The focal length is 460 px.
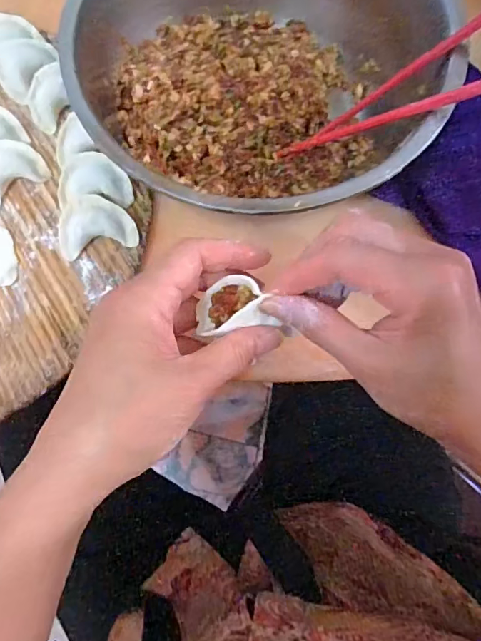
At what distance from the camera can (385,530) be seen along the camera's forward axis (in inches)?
17.77

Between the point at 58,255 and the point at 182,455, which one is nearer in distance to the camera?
the point at 58,255

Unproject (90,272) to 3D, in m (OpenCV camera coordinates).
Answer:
(-0.113, -0.037, 0.340)

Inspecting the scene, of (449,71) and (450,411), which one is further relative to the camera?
(449,71)

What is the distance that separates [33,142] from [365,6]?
27.8cm

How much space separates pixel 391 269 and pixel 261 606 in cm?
21.8

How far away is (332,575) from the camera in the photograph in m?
0.384

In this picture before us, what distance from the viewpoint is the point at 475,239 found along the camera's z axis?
363 millimetres

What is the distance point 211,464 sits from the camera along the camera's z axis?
1027 millimetres

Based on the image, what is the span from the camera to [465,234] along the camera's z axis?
0.364m

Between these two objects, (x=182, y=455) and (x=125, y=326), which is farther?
(x=182, y=455)

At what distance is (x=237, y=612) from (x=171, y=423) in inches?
6.19

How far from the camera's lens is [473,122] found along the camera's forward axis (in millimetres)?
348

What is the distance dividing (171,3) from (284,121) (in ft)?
0.443

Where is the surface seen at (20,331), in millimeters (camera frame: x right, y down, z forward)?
(-162, 7, 332)

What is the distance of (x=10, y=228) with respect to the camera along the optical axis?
0.347 metres

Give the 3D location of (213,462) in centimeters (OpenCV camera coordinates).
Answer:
(-6.2, 30.5, 102.7)

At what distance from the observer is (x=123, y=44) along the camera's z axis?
1.129ft

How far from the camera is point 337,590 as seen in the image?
372mm

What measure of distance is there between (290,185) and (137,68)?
0.489 ft

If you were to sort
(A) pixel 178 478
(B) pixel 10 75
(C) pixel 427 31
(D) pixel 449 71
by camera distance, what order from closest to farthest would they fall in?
(D) pixel 449 71 < (C) pixel 427 31 < (B) pixel 10 75 < (A) pixel 178 478

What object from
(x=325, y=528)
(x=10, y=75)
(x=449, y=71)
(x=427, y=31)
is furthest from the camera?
(x=325, y=528)

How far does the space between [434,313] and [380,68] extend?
0.244m
